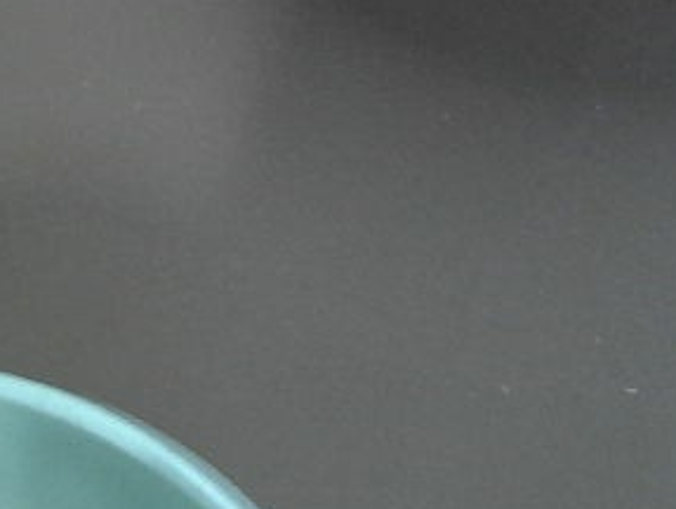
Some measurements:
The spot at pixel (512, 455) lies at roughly 205 millimetres from the camera.
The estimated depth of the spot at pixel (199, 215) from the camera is 206 millimetres.
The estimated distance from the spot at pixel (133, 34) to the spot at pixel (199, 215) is 38 millimetres.
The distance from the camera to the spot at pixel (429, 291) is 207 millimetres.
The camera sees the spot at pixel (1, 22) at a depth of 207 millimetres.
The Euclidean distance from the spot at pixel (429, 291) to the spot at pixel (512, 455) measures 34 millimetres.
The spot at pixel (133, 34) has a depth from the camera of 208 millimetres.
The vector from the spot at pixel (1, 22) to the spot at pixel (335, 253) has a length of 78 millimetres.
